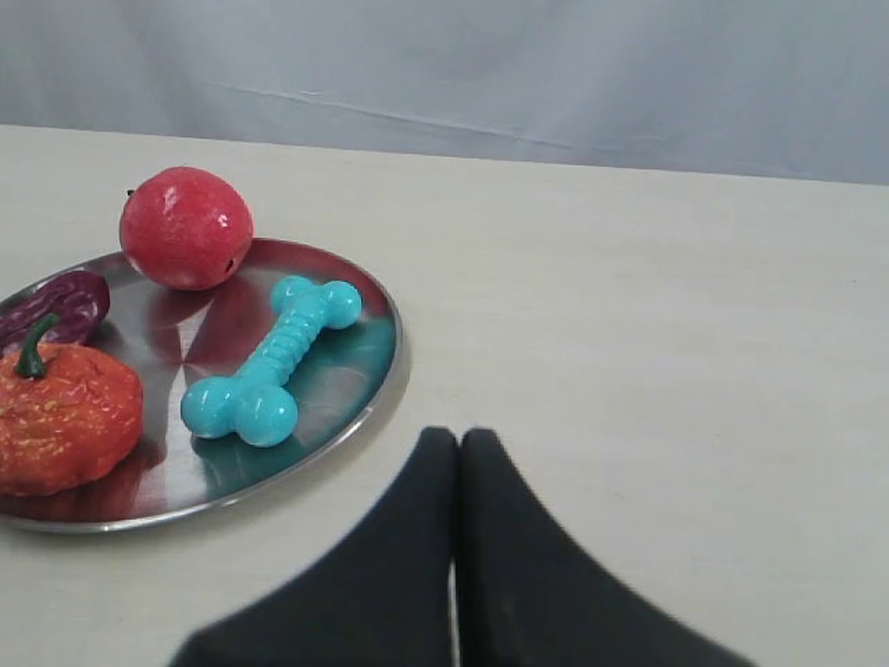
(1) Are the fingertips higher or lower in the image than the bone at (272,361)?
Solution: lower
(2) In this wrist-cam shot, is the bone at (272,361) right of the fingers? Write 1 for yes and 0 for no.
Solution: 0
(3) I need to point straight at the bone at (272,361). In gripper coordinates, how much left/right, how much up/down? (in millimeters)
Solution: left by 94 mm, down by 90 mm
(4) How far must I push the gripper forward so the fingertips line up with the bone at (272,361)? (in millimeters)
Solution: 248 mm
